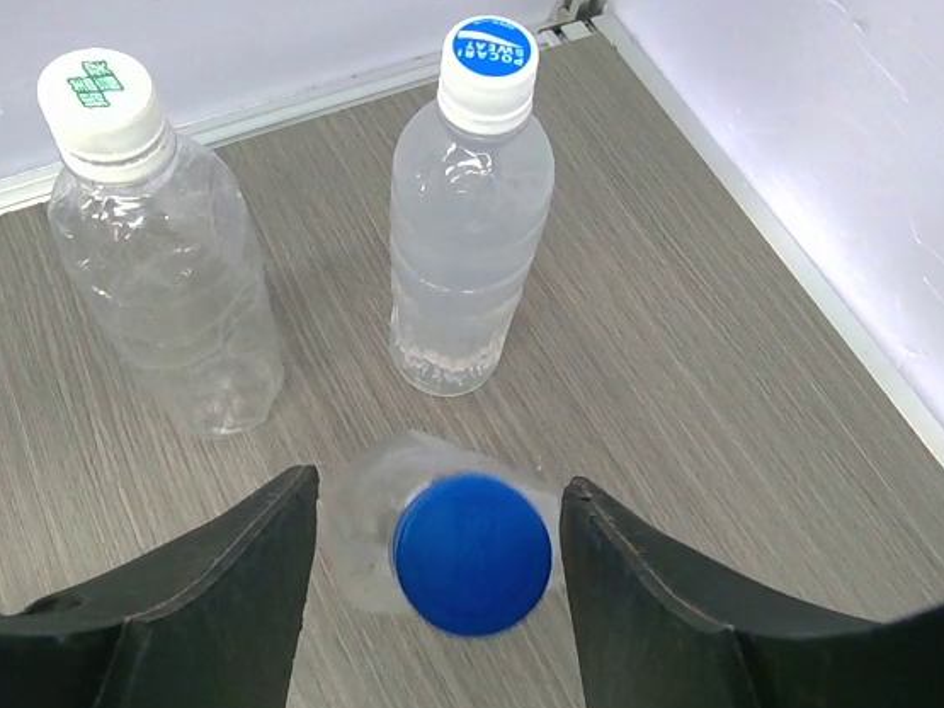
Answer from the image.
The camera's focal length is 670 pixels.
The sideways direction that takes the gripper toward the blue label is right.
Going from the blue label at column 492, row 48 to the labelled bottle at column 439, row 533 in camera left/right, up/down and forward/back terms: 1.5 centimeters left, 13.5 centimeters down and 5.5 centimeters back.
